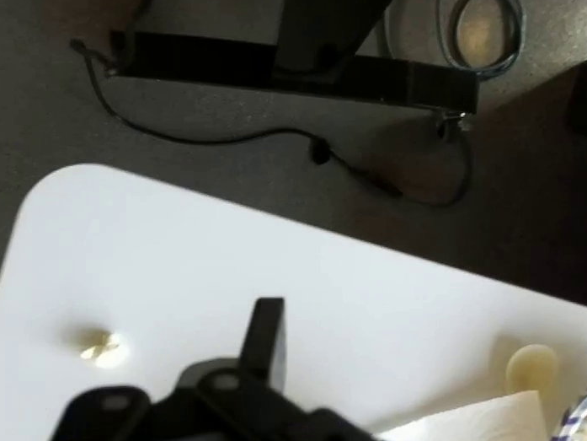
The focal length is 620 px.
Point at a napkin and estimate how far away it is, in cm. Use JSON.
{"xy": [484, 430], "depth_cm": 43.7}
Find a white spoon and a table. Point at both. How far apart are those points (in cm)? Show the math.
White spoon: at (532, 367), depth ≈ 43.9 cm
Table: at (168, 262), depth ≈ 40.7 cm
Difference across the image ≈ 26.1 cm
Depth difference = 43.9 − 40.7 = 3.2 cm
Distance = √(difference across the image² + depth difference²) = √(26.1² + 3.2²) = 26.3 cm
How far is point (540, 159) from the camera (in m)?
1.20
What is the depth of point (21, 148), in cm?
109.7
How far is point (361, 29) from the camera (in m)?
0.67
